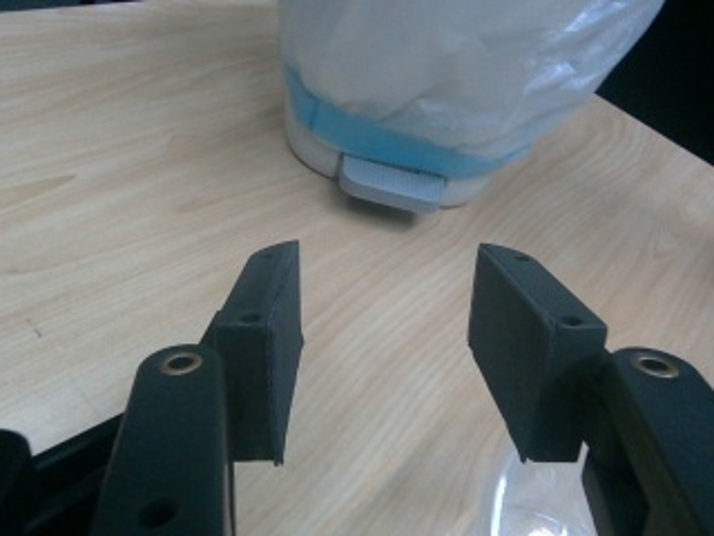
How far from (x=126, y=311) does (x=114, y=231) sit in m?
0.054

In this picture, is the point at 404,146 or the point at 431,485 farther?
the point at 404,146

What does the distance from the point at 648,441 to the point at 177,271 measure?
23.5cm

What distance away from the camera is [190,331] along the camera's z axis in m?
0.232

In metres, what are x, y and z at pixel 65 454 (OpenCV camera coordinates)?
(-0.038, 0.025, 0.062)

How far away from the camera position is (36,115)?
0.298 meters

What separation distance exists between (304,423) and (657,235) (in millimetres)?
352

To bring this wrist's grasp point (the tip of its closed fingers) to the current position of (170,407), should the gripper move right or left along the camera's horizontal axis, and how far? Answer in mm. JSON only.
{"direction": "left", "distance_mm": 31}

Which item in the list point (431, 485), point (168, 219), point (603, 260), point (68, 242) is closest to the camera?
point (431, 485)

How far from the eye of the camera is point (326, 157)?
32.1cm

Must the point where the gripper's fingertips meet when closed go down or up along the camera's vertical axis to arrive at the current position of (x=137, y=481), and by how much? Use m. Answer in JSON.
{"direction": "down", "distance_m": 0.016}

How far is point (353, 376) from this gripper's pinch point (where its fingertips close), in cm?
13.8

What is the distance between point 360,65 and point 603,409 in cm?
23.2

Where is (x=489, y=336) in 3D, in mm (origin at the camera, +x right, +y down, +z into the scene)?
(27, 14, 99)

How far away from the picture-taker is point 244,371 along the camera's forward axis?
7.7 centimetres

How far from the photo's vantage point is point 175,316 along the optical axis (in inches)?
9.25

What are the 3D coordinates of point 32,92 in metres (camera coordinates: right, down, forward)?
(-0.215, -0.116, 0.310)

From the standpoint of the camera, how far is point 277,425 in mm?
81

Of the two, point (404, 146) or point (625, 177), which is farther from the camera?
point (625, 177)

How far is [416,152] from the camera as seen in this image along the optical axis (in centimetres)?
30.4

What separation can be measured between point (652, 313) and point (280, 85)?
333mm

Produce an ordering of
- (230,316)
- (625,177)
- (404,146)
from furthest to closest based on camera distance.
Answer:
1. (625,177)
2. (404,146)
3. (230,316)

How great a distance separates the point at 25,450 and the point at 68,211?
0.240 m

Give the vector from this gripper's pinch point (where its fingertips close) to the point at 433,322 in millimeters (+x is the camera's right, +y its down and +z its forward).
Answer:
(37, 25, 167)

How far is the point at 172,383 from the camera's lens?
0.066 meters

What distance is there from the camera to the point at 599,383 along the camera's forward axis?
7.3 centimetres

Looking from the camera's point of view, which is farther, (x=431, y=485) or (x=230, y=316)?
(x=431, y=485)
